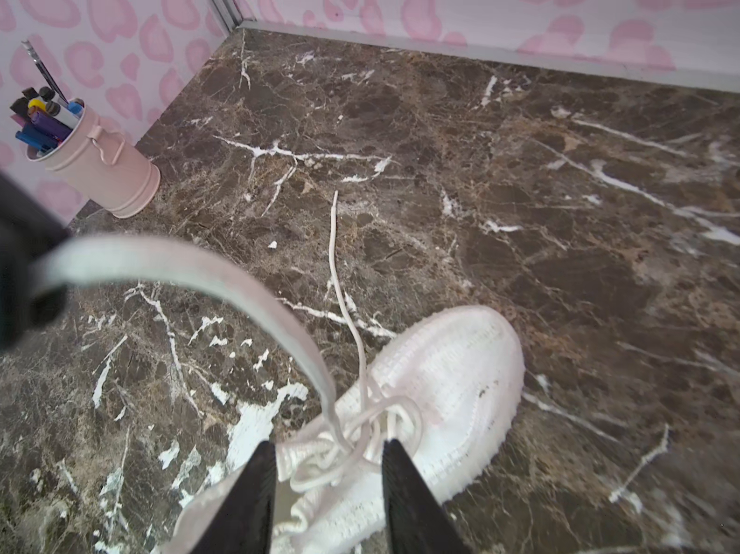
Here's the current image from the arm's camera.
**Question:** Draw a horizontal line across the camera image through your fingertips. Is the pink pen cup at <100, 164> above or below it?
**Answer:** above

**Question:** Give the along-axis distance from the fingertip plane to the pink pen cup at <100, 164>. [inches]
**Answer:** around 13.7 in

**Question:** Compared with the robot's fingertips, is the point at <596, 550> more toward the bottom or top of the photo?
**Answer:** bottom

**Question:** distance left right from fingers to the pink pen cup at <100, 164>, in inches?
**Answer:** left 10.9 in

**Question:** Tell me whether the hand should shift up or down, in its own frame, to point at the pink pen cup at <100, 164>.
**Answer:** up

